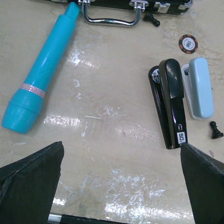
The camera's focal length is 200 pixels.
Forward distance along the gripper's axis, fingertips to the light blue stapler @ x=199, y=89? I need it in cm. Just the number.
17.3
Looking at the image, how far left or right of the fingertips is the light blue stapler @ x=199, y=89? I need it in cm.
right 11.9
How much more forward travel do the fingers need to be level with the black pawn @ x=215, y=131? I need it in cm. Just the number.
14.0
